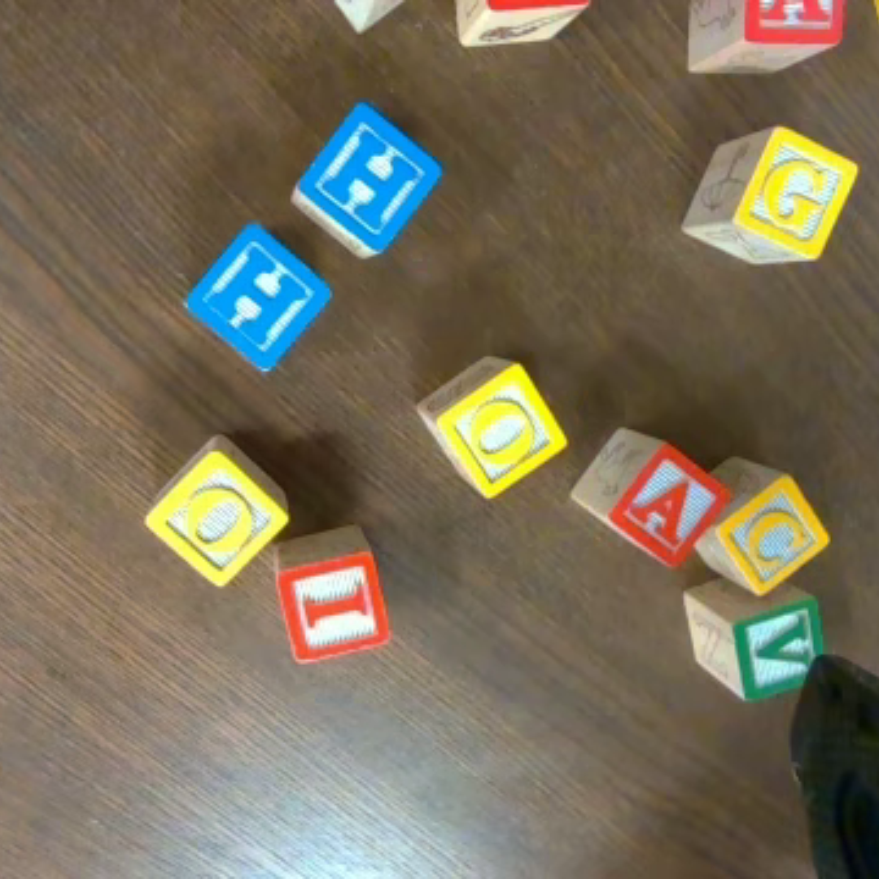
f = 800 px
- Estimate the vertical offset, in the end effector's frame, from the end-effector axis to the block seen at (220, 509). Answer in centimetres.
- down: 4.6 cm
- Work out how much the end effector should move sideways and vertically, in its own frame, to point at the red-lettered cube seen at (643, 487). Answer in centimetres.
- right: 8.9 cm and down: 4.7 cm
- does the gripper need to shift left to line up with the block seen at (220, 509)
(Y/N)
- Y
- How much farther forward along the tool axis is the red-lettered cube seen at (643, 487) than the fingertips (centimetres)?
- about 14.1 cm
